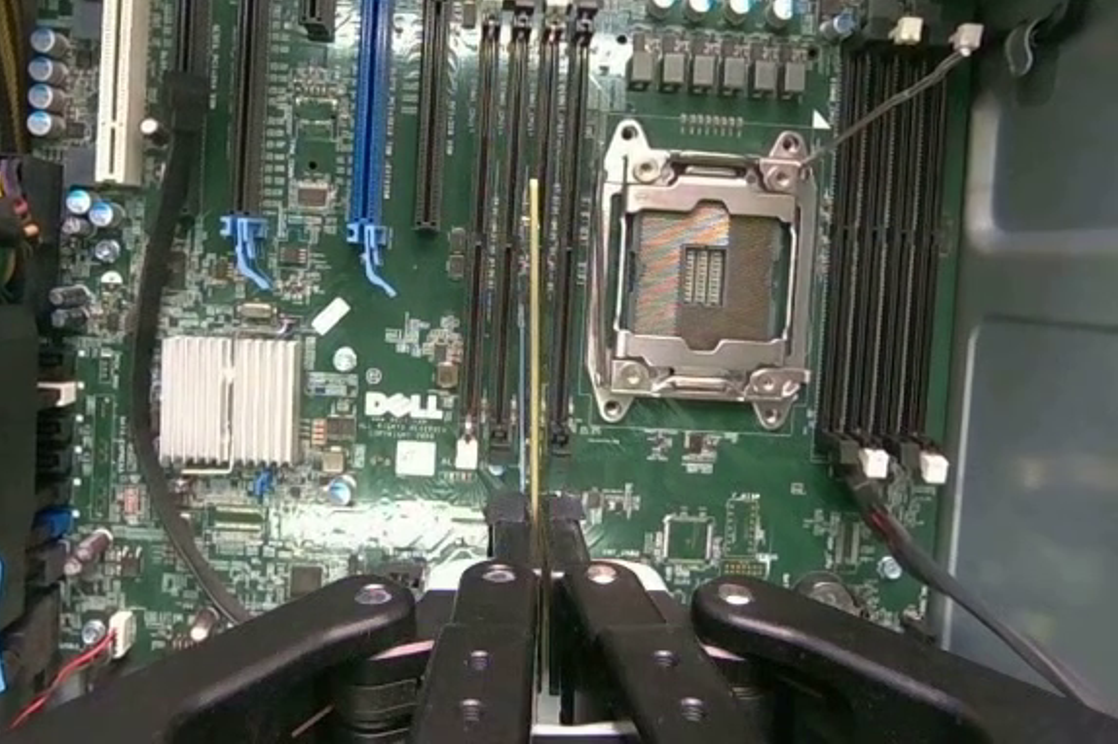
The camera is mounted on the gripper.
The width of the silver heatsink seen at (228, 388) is 4.5 centimeters.
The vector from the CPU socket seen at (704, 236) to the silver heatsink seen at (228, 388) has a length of 16.8 centimeters.
